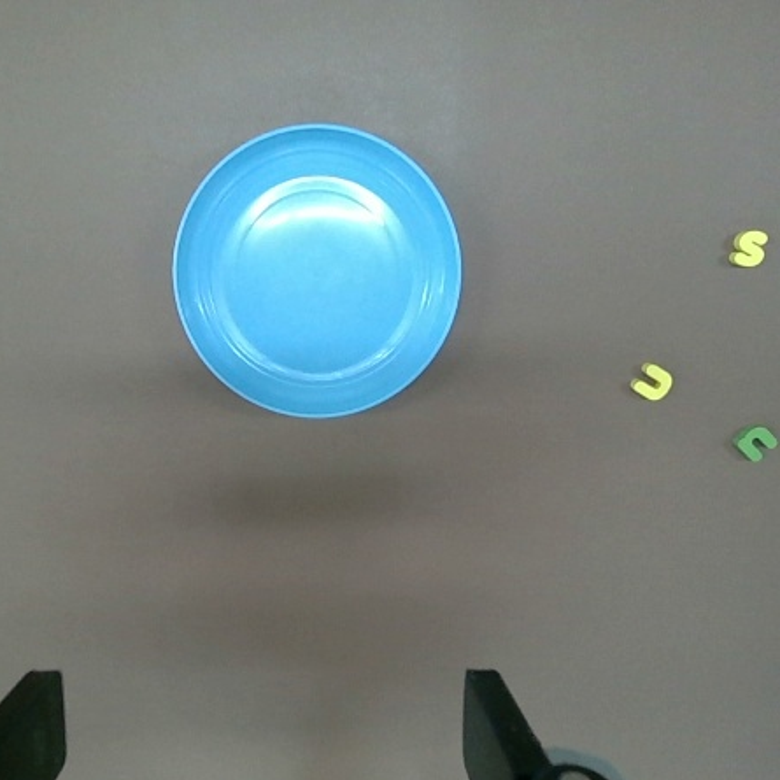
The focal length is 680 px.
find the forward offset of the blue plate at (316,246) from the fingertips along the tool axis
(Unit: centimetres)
Something like 33.2 cm.

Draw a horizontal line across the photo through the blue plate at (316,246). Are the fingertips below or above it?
In the photo, the fingertips are below the blue plate at (316,246).

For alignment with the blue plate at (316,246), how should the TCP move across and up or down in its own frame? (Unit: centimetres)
Move the gripper 1.5 cm to the right and 16.3 cm up.

